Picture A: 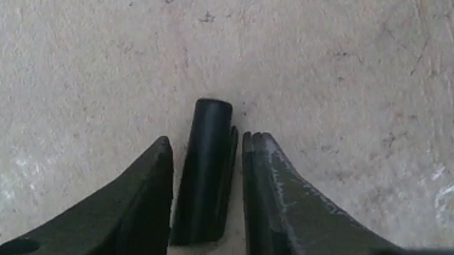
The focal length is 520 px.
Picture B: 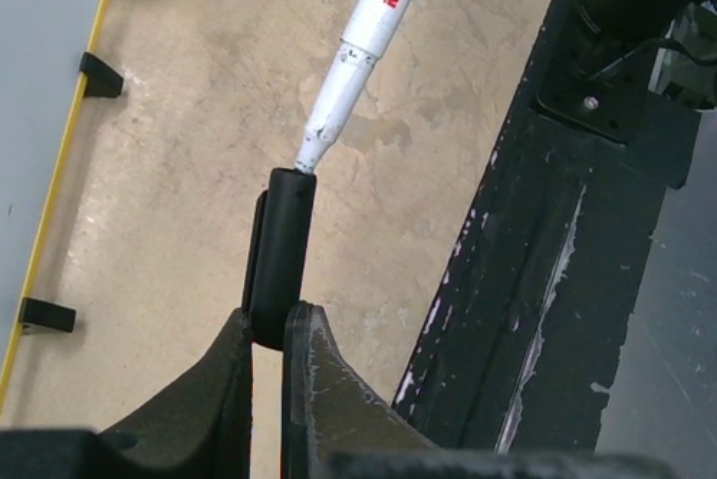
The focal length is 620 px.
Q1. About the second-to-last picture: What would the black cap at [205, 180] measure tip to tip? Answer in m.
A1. 0.042 metres

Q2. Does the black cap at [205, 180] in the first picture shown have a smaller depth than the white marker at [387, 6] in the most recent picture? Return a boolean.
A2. False

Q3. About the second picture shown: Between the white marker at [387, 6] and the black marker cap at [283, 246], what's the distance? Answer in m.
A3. 0.057 metres

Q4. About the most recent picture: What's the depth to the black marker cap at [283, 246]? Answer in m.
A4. 0.143 metres

